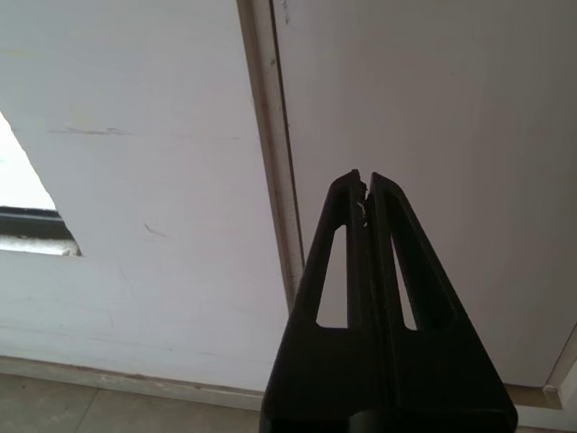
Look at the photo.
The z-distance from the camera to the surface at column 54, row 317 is 113.2 centimetres.
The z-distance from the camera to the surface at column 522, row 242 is 71.7 centimetres.
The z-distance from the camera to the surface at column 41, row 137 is 74.7 centimetres.
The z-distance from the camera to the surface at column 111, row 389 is 130.4 centimetres.
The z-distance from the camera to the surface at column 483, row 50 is 53.8 centimetres.
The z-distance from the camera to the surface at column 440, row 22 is 52.8 centimetres.
